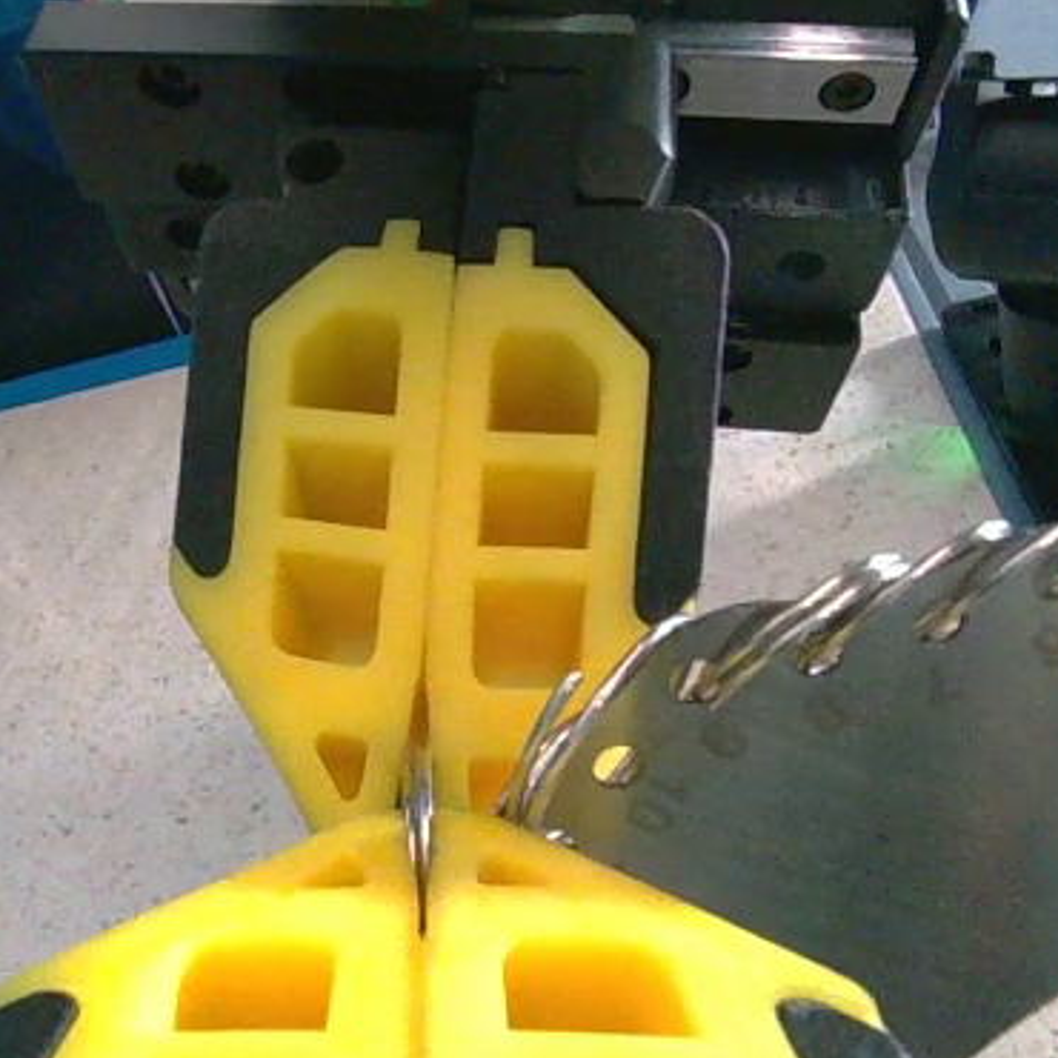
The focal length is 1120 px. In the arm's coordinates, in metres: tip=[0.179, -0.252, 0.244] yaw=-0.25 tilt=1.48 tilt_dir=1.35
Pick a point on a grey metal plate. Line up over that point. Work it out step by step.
Grey metal plate: at (1010, 787)
Where the gripper would land: below the picture
Offset right in the picture: about 0.052 m
Offset up in the picture: about 0.012 m
Picture right, in the arm's axes = (cos(yaw), sin(yaw)) = (cos(-0.25), sin(-0.25)) = (0.969, -0.247)
Picture up, in the arm's axes = (-sin(yaw), cos(yaw)) = (0.247, 0.969)
Move = offset right * picture right + offset up * picture up = 0.052 * (0.969, -0.247) + 0.012 * (0.247, 0.969) = (0.053, -0.001) m
Goal = tip + move = (0.179, -0.252) + (0.053, -0.001) = (0.232, -0.253) m
Distance to move = sqrt(0.053^2 + (-0.001)^2) = 0.053 m
Already lined up (within 0.02 m)? 0.053 >= 0.02, so no
